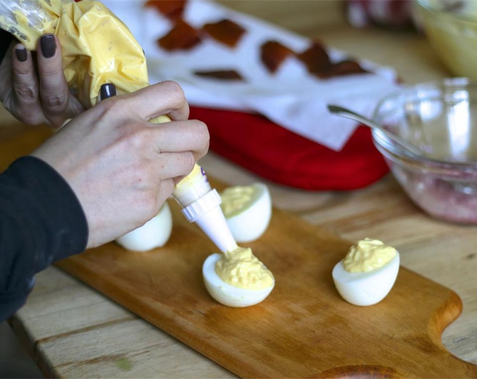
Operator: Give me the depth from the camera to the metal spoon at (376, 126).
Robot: 84.9 centimetres.
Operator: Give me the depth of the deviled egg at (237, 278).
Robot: 73.4 centimetres.
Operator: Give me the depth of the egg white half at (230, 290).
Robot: 73.0 centimetres.
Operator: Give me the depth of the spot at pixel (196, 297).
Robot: 75.6 centimetres.
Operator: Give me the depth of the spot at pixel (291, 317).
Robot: 73.0 centimetres.
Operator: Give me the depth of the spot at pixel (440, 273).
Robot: 79.1 centimetres.
